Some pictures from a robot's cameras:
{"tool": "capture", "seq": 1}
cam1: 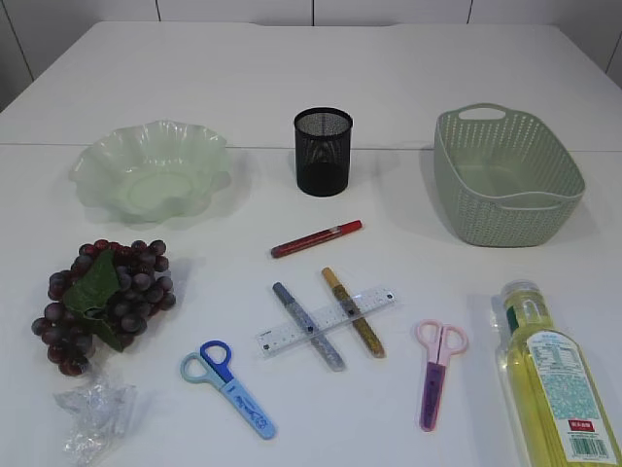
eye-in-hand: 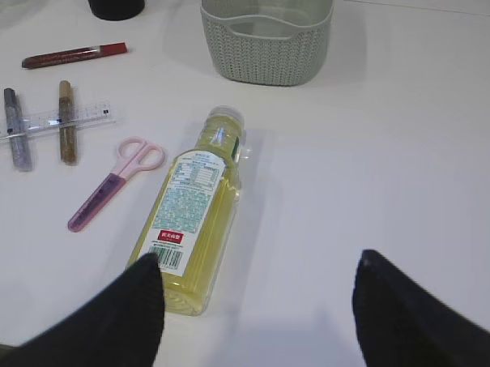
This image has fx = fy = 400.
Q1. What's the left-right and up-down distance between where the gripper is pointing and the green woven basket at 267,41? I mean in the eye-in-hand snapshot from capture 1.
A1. Shift it 0.019 m right and 0.030 m up.

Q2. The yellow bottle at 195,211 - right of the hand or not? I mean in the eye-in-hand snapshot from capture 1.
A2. No.

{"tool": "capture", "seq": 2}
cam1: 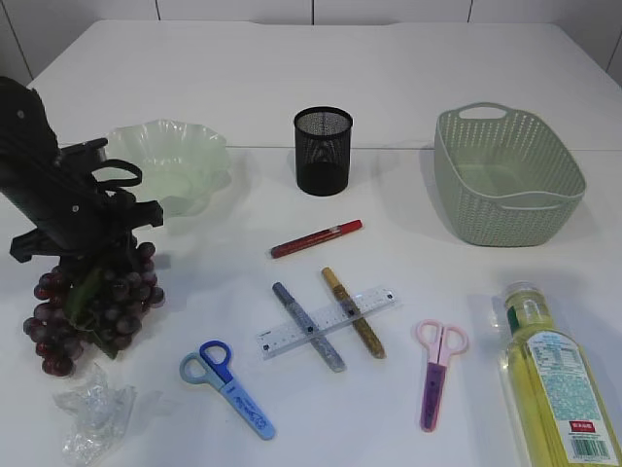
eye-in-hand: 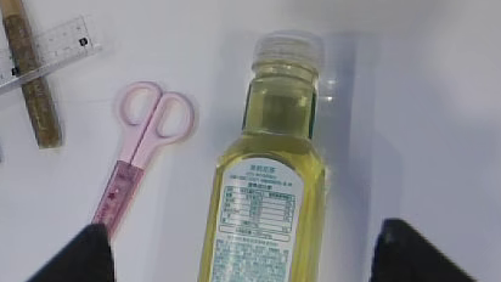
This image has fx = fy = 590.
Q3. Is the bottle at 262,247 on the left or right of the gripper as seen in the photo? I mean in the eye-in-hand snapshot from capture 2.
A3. I'm going with right.

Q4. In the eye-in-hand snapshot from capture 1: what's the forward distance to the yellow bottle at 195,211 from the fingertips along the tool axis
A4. Close to 0.179 m.

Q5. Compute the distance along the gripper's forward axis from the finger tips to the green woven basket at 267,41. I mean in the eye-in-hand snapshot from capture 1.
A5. Roughly 0.361 m.

